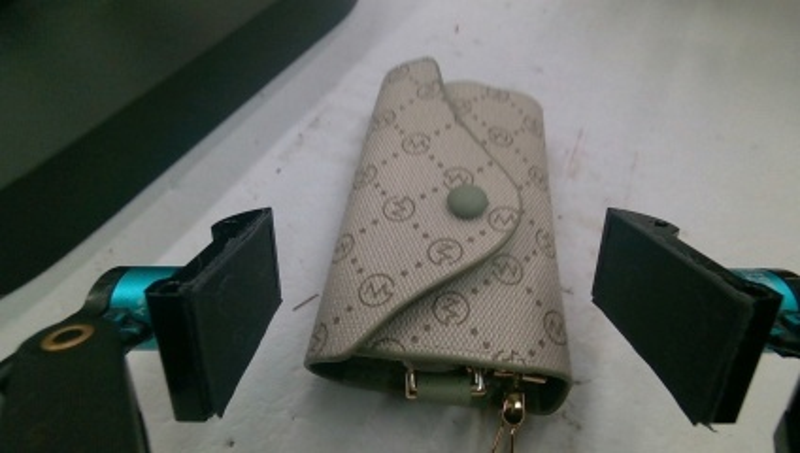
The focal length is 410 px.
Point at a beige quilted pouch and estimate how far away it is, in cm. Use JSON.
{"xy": [440, 325], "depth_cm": 9.4}
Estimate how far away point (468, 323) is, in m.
0.094
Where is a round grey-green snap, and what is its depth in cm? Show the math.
Location: (468, 202)
Opposite edges: (448, 201), (487, 201)
Span in pixels = 487 − 448 = 39 px
Physical span ≈ 1.0 cm
Depth = focal length × physical span / span in pixels = 410 × 1.0 / 39 = 10.5 cm
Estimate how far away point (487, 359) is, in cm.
9.1
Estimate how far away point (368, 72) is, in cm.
18.5
